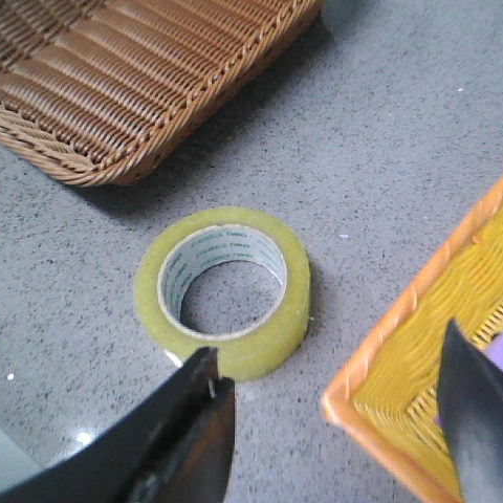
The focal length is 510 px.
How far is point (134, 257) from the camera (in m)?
0.389
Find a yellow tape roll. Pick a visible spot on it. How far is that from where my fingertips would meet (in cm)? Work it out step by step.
Where the fingertips would meet: at (335, 380), depth ≈ 11.7 cm
Yellow tape roll: at (211, 238), depth ≈ 35.5 cm
Ahead = object depth − fingertip depth = 35.5 − 11.7 = 23.8 cm
Right of the fingertips ≈ -8.0 cm
Down from the fingertips ≈ -3.3 cm
Distance = √(ahead² + right² + down²) = √(23.8² + (-8.0)² + (-3.3)²) = 25.3 cm
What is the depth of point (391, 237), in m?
0.398
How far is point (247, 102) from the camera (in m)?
0.467
